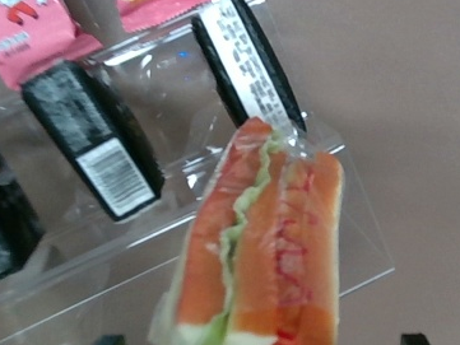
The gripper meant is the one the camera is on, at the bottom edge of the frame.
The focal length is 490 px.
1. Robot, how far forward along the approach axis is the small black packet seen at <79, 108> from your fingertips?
Approx. 6.7 centimetres
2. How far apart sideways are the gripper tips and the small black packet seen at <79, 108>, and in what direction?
8.6 centimetres to the left
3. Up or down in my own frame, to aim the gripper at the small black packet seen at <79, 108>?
Up
